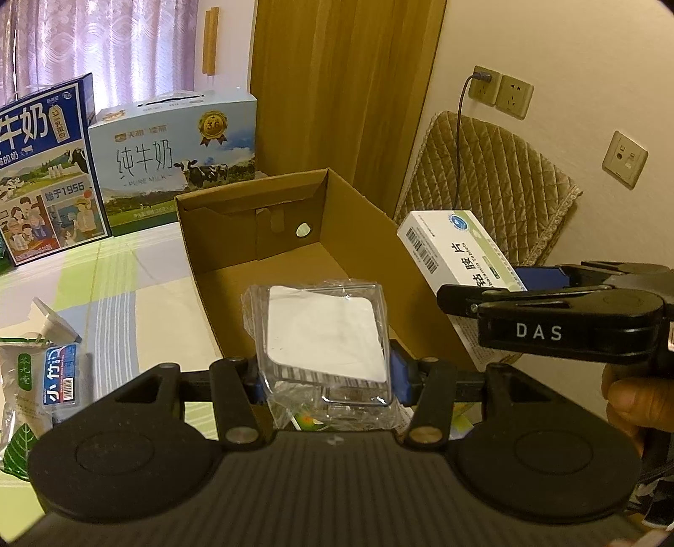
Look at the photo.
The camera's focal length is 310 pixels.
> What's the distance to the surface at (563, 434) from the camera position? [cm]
Approximately 4.9 cm.
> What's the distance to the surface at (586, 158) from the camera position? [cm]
Approximately 45.5 cm.
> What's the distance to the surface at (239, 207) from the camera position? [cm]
Approximately 37.9 cm.
